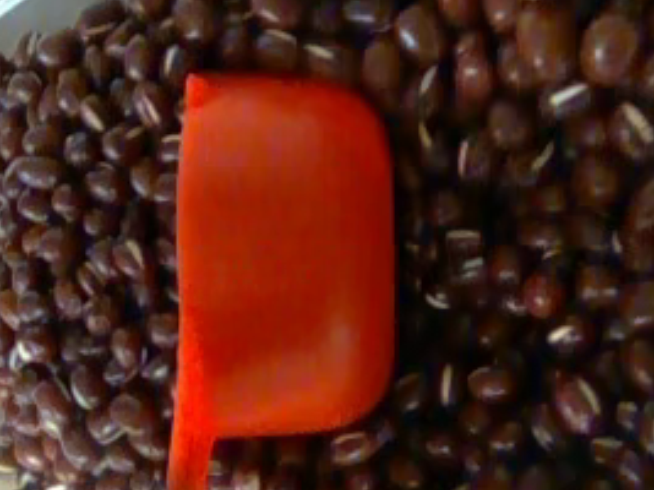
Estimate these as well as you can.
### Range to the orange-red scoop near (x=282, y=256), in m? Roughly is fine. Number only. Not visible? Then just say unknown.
0.10

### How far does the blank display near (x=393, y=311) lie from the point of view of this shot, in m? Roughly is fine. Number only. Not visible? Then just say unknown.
unknown

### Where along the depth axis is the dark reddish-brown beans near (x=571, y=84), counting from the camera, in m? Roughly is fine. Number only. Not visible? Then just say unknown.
0.10

